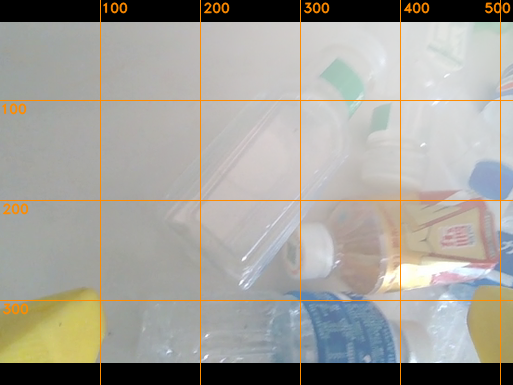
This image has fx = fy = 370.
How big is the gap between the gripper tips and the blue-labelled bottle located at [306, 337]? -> 3.6 inches
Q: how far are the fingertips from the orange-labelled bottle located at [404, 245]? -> 4.7 inches
